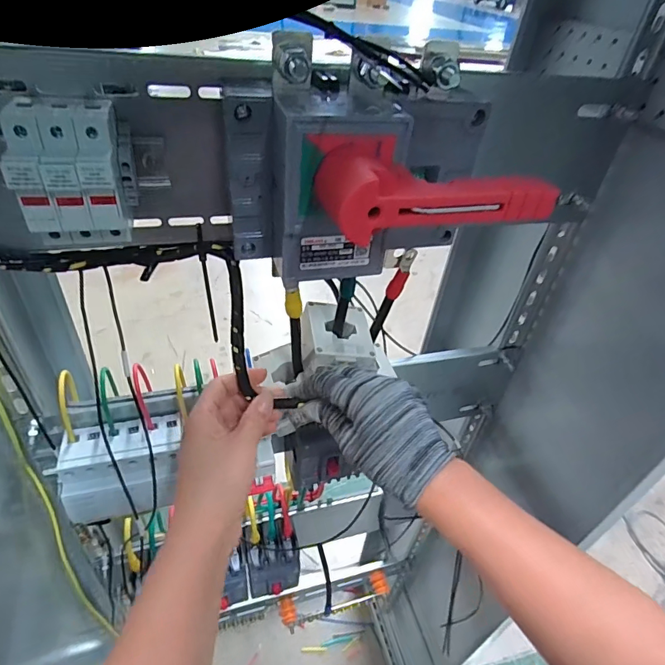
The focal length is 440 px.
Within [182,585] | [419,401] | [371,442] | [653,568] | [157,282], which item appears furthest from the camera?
[653,568]

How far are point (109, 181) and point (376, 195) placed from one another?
0.152 metres

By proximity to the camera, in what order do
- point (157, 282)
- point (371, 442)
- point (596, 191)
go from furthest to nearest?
point (157, 282), point (596, 191), point (371, 442)

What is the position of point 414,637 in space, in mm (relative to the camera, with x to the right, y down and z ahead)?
(190, 710, 1030)

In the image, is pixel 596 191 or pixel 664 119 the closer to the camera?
pixel 664 119

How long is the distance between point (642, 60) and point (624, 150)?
0.071m

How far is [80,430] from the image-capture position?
17.25 inches

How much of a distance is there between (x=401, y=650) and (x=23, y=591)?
101.3cm

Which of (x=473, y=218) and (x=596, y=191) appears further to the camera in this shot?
(x=596, y=191)

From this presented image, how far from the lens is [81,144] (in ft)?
0.825

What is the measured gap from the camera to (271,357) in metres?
0.447

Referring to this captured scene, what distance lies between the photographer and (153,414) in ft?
1.502

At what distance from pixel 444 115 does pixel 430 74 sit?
0.027 metres

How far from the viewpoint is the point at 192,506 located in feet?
1.018

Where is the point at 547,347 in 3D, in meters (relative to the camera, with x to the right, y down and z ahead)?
(0.262, 0.018, 0.540)

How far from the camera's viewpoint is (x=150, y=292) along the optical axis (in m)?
0.713

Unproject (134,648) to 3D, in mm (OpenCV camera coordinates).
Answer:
(-117, 187, 262)

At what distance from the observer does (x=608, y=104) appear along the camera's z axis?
384 mm

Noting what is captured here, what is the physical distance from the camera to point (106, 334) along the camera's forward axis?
0.647m

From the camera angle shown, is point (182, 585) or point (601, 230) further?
point (601, 230)

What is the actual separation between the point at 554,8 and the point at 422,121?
0.292 metres

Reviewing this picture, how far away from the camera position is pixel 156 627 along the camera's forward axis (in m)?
0.268

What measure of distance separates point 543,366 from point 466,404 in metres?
0.126
